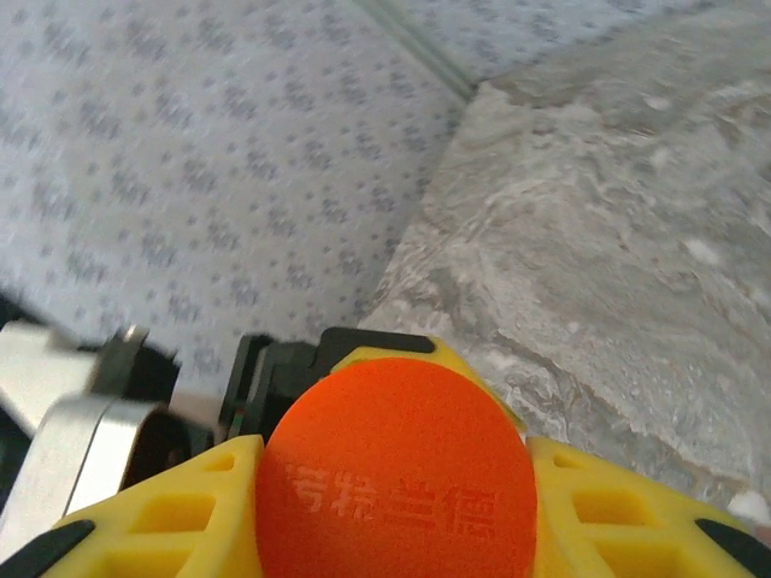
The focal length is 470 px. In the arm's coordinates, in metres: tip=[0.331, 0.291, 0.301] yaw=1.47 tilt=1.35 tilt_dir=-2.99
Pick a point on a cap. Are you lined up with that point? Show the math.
Cap: pixel (392, 476)
Going straight down, the gripper lands at: (392, 467)
Gap right in the image ≈ 0.014 m
Gap up in the image ≈ -0.010 m
Image right, in the arm's axes = (cos(yaw), sin(yaw)) = (cos(1.47), sin(1.47)) = (0.101, 0.995)
Image up, in the arm's axes = (-sin(yaw), cos(yaw)) = (-0.995, 0.101)
Move = gap right × image right + gap up × image up = 0.014 × (0.101, 0.995) + (-0.010) × (-0.995, 0.101) = (0.011, 0.013) m
Goal = tip + move = (0.331, 0.291) + (0.011, 0.013) = (0.342, 0.304) m
Distance to move = √(0.011² + 0.013²) = 0.017 m
Lined up (within 0.02 m)? 0.017 < 0.02, so yes
